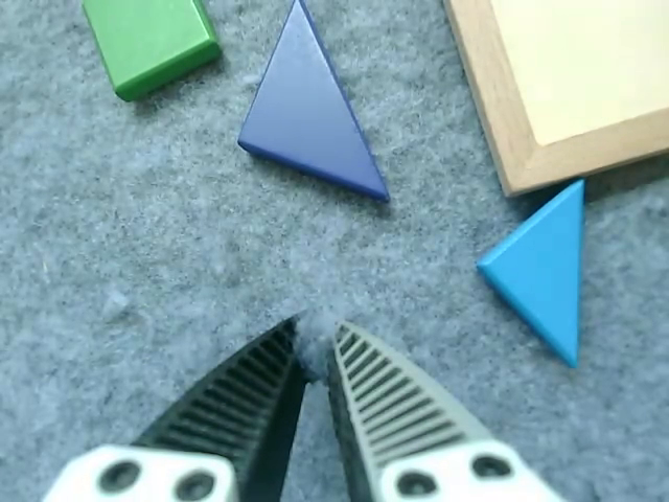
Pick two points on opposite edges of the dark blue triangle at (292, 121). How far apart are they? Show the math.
True span: about 3.2 cm
Opposite edges: (240, 145), (346, 98)
Span in pixels = sqrt((346 - 240)^2 + (145 - 98)^2) = 116 px
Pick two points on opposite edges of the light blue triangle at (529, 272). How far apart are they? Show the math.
True span: about 2.4 cm
Opposite edges: (479, 270), (580, 274)
Span in pixels = sqrt((580 - 479)^2 + (274 - 270)^2) = 101 px
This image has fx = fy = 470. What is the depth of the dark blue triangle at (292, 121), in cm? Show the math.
Depth = focal length * true span / span in pixels = 470 * 3.2 / 116 = 13.0 cm
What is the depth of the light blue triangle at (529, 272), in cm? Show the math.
Depth = focal length * true span / span in pixels = 470 * 2.4 / 101 = 11.2 cm
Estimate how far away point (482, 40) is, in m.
0.126
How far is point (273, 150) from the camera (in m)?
0.132
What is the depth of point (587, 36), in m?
0.124
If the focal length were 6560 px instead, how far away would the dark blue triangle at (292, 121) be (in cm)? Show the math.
Depth = focal length * true span / span in pixels = 6560 * 3.2 / 116 = 181.0 cm
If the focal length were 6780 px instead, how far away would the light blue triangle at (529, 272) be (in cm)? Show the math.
Depth = focal length * true span / span in pixels = 6780 * 2.4 / 101 = 161.1 cm
